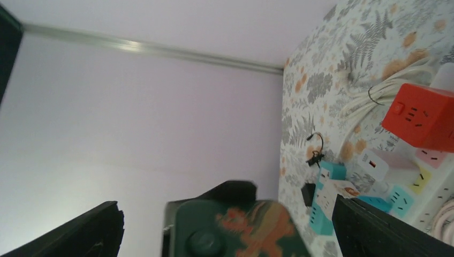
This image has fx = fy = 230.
Would moving the gripper left in the camera's view bring it closer to the white adapter at 374,163?
Answer:
No.
If the white adapter at 374,163 were slid straight up to the top edge of the photo, would it still be in the right half?
Answer:
Yes.
